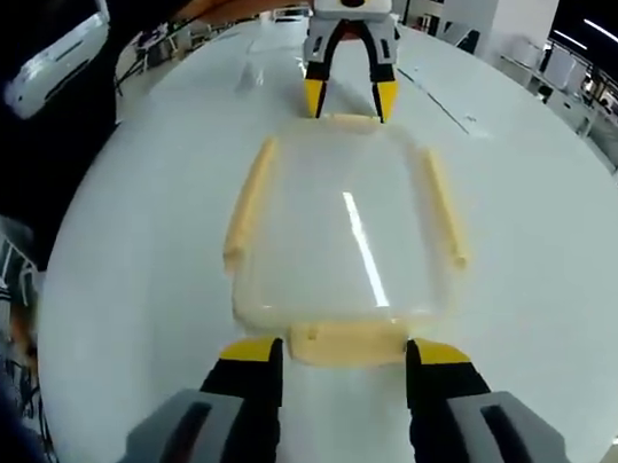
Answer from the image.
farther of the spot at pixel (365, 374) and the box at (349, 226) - the box at (349, 226)
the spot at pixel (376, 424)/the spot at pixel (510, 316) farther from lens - the spot at pixel (510, 316)
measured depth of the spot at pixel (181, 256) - 0.16m
